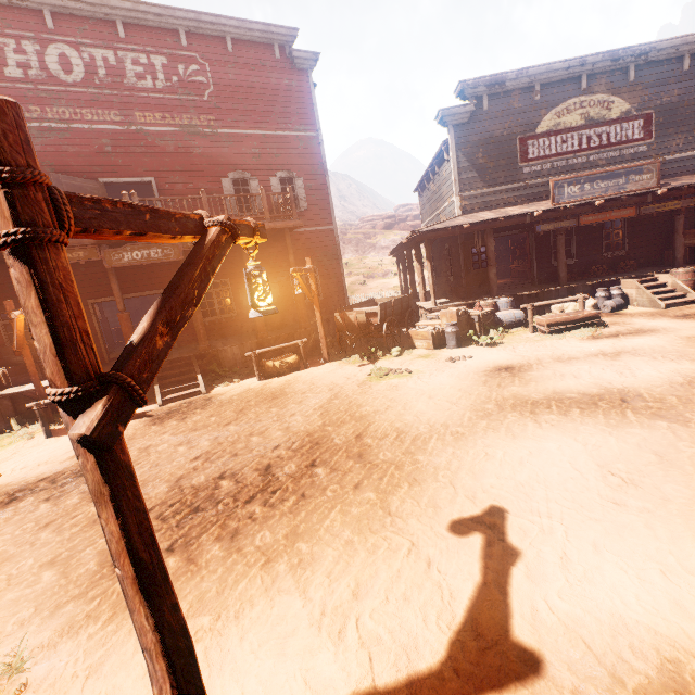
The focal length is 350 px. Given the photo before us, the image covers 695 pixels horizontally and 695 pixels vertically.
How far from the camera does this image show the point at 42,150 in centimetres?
1139

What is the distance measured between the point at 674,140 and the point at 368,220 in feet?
172

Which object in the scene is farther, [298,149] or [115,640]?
[298,149]

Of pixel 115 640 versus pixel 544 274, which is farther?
pixel 544 274

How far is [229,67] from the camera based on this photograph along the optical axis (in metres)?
13.7

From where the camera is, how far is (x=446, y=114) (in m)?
13.1

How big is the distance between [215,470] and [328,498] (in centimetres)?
216

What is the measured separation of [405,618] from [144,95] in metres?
16.8

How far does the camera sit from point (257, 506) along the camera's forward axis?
423 cm

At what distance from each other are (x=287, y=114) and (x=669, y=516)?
56.7ft

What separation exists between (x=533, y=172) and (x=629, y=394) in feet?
37.5

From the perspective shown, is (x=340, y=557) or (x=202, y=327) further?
(x=202, y=327)

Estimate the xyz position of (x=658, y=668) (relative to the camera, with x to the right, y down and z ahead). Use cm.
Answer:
(185, 191, 207)

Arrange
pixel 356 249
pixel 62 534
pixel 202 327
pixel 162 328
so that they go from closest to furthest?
pixel 162 328
pixel 62 534
pixel 202 327
pixel 356 249

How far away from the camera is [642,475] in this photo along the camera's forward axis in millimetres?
3715

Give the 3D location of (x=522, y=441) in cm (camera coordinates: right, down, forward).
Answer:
(240, 129, 476)

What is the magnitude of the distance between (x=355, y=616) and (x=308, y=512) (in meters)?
1.44

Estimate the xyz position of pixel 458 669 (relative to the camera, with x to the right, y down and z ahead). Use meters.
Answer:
(0.71, 2.06, 2.22)

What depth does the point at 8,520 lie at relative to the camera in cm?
494

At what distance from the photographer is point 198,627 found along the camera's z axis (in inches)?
111

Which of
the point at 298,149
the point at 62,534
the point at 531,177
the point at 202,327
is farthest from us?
the point at 298,149

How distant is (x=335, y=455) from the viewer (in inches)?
206

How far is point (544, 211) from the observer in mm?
12797
